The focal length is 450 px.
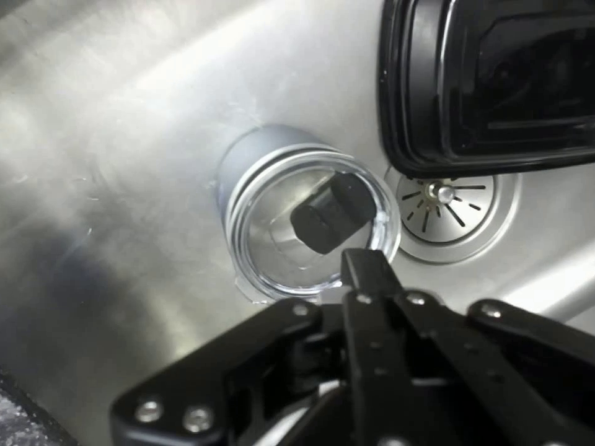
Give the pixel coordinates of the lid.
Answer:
(317, 227)

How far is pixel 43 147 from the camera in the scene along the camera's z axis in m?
0.302

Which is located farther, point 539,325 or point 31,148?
point 31,148

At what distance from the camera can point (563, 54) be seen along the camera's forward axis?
299mm

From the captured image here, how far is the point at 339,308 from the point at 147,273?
249mm

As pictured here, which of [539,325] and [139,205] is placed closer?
[539,325]

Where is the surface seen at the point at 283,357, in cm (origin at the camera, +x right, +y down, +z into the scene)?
(-0.3, 3.3, 11.2)

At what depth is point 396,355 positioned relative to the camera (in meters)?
0.096

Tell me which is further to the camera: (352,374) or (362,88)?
(362,88)

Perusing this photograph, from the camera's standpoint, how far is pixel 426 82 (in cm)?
30.4

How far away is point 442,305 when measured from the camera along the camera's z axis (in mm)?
127

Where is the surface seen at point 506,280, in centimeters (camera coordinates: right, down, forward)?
(18.8, 5.2, 41.5)

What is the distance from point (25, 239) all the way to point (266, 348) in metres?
0.254

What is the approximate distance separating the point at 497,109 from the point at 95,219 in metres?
0.287

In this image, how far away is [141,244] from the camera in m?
0.339

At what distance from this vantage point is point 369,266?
15.2cm

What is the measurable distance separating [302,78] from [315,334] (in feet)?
0.800

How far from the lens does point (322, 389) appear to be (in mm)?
126
